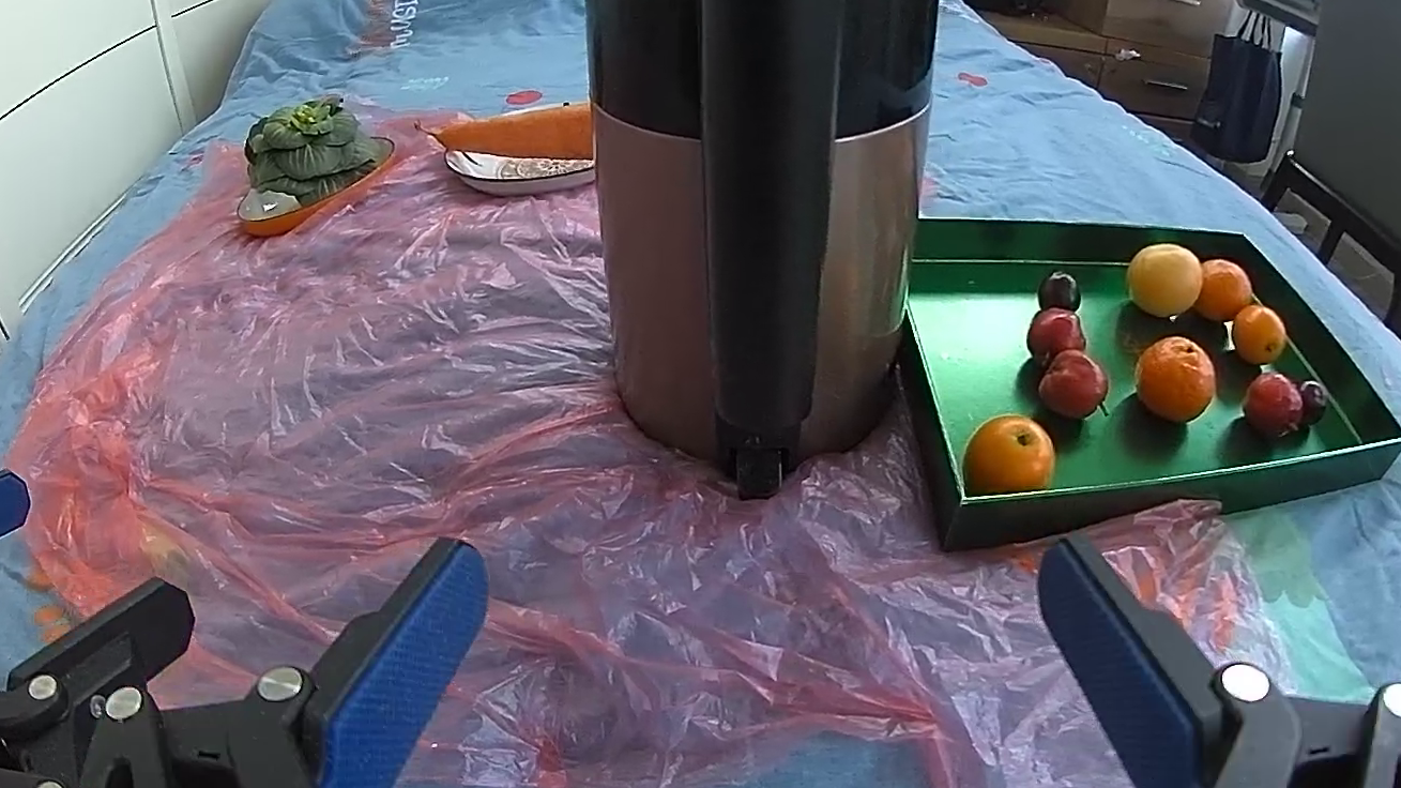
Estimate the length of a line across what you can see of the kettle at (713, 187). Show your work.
Actual size ≈ 12.4 cm
Endpoints: (597, 191), (920, 182)
Size in the image = √((920 − 597)² + (191 − 182)²) = 323 px
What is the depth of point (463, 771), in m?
0.175
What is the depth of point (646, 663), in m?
0.203
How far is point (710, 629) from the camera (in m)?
0.215
